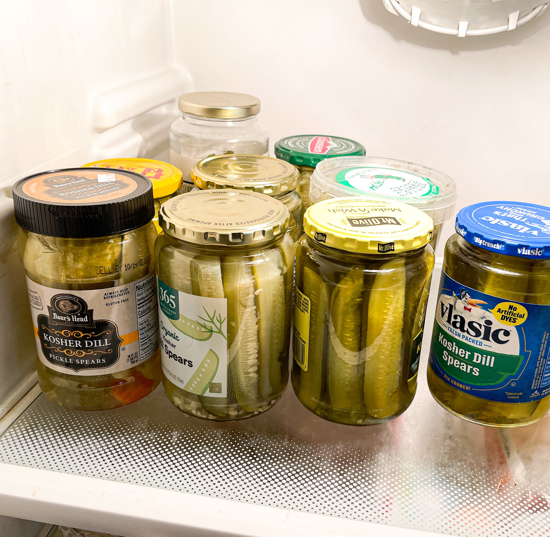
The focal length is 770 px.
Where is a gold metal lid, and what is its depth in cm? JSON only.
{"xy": [224, 217], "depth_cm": 49.9}
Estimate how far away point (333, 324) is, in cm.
51.0
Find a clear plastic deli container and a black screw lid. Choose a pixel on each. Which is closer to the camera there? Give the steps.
Clear plastic deli container: at (386, 185), depth: about 61.7 cm
Black screw lid: at (83, 202), depth: about 50.5 cm
Depths: 50.5 < 61.7
Answer: black screw lid
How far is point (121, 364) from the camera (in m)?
0.542
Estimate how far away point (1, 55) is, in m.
0.538
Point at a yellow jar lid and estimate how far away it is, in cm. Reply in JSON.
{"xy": [367, 225], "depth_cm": 49.7}
